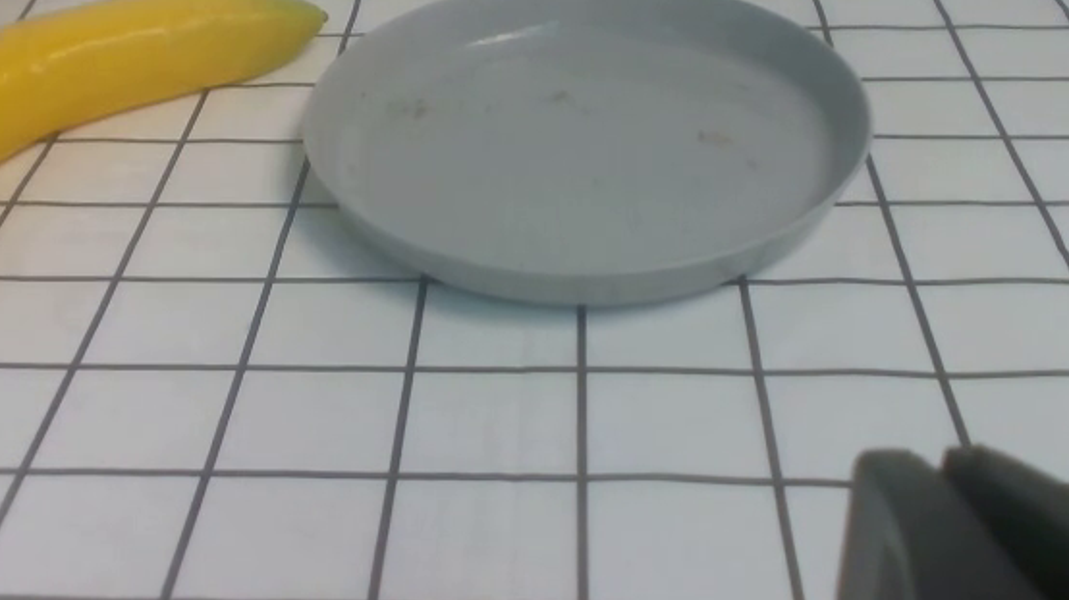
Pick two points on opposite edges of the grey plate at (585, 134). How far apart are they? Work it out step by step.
Actual size ≈ 18.9 cm
Opposite edges: (303, 142), (869, 142)
Apparent size = 869 - 303 = 566 px
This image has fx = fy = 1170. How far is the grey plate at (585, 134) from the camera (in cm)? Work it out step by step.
Depth = focal length · actual size / apparent size = 1170 · 18.9 / 566 = 39.1 cm
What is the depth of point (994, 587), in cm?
8.7
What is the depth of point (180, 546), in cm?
29.1
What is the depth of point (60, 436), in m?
0.32
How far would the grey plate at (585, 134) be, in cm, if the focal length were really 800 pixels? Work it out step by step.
Depth = focal length · actual size / apparent size = 800 · 18.9 / 566 = 26.7 cm
